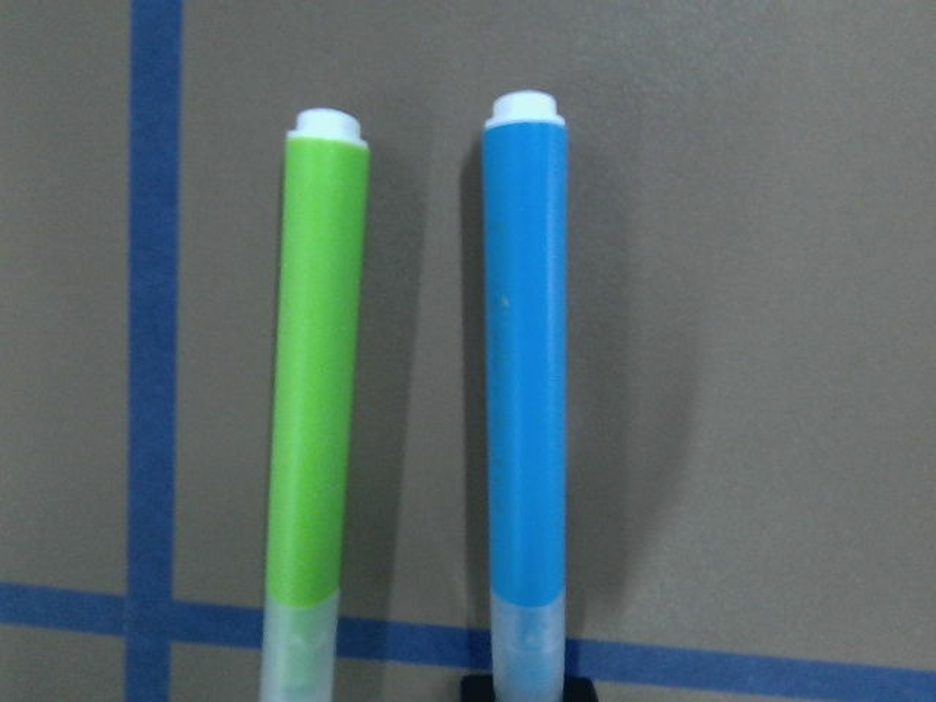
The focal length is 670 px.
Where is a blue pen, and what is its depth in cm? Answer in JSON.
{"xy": [524, 132], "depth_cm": 12.2}
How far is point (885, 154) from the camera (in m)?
0.139
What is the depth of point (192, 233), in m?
0.139
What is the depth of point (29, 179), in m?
0.137
